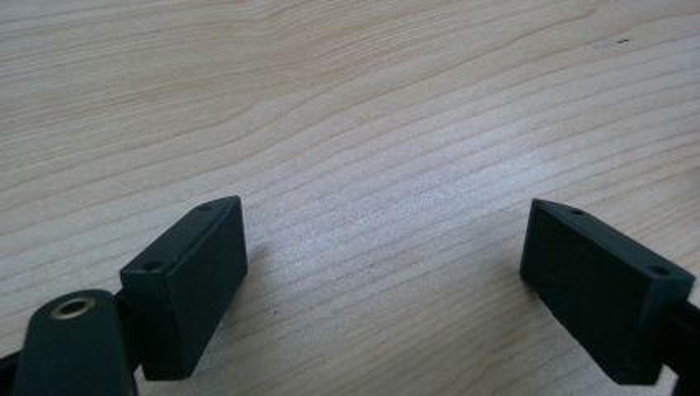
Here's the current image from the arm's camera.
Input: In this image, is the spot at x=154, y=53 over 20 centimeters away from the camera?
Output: No
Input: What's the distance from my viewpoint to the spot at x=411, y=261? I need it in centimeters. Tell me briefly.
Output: The range from the camera to the spot at x=411, y=261 is 10.5 centimeters.
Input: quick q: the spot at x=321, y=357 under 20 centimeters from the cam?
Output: Yes
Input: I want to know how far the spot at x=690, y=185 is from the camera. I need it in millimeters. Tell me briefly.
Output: Relative to the camera, the spot at x=690, y=185 sits at a depth of 117 millimeters.
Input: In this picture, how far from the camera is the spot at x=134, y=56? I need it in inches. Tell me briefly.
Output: Seen from the camera, the spot at x=134, y=56 lies at a depth of 5.7 inches.
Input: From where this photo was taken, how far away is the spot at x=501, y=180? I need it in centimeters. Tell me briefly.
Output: Seen from the camera, the spot at x=501, y=180 lies at a depth of 11.8 centimeters.
